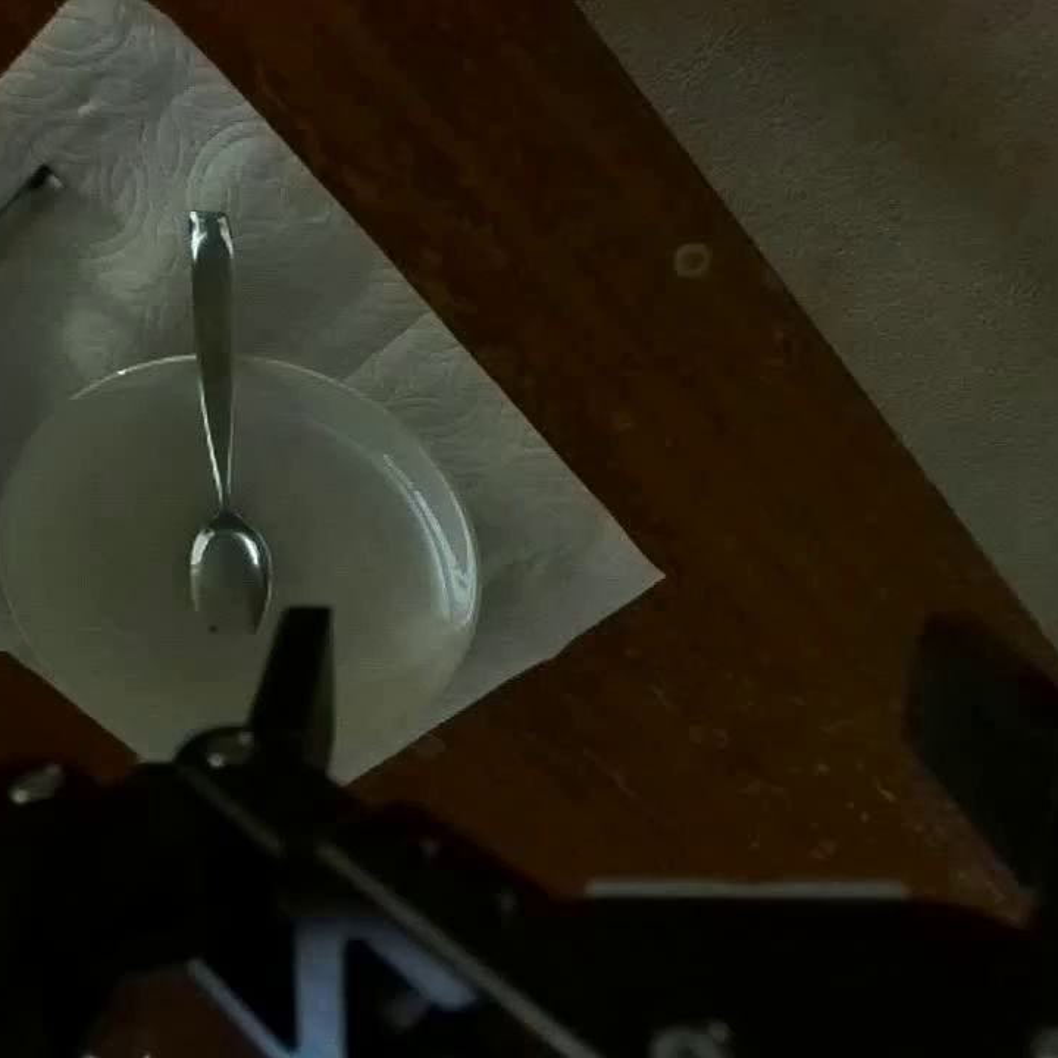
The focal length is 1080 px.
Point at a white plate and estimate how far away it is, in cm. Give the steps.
Location: (351, 509)
Endpoints: (0, 569), (472, 536)
Apparent span = √((472 - 0)² + (569 - 536)²) = 473 px
True span ≈ 21.4 cm
Distance from the camera = focal length × true span / apparent span = 1080 × 21.4 / 473 = 48.9 cm
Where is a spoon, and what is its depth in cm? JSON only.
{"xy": [227, 548], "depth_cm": 48.8}
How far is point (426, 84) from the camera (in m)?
0.408
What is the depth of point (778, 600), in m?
0.522
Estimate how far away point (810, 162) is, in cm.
117.6
